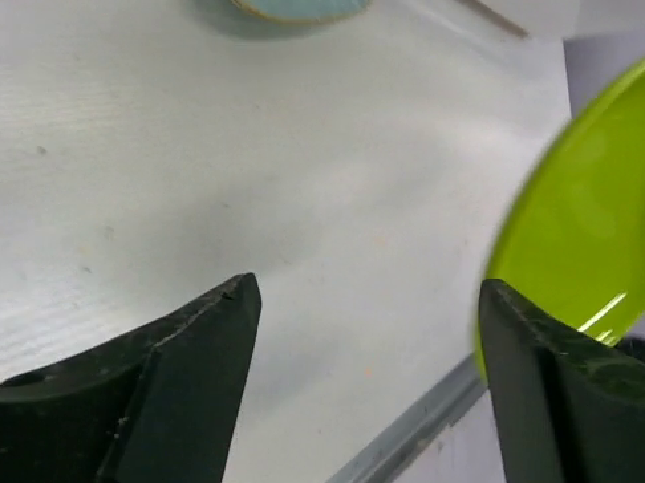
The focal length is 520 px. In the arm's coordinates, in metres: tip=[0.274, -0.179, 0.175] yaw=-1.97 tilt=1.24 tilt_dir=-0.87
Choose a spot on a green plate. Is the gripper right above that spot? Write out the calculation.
Green plate: at (621, 199)
Going straight down, the gripper lands at: (110, 288)
Error right in the image ≈ 0.103 m
Error up in the image ≈ 0.036 m
Image right, in the arm's axes = (cos(yaw), sin(yaw)) = (cos(-1.97), sin(-1.97)) = (-0.389, -0.921)
Image up, in the arm's axes = (-sin(yaw), cos(yaw)) = (0.921, -0.389)
Move = error right × image right + error up × image up = 0.103 × (-0.389, -0.921) + 0.036 × (0.921, -0.389) = (-0.007, -0.109) m
Goal = tip + move = (0.274, -0.179) + (-0.007, -0.109) = (0.267, -0.288) m
Length of the move = √((-0.007)² + (-0.109)²) = 0.109 m
Lined up (within 0.02 m)? 0.109 ≥ 0.02, so no
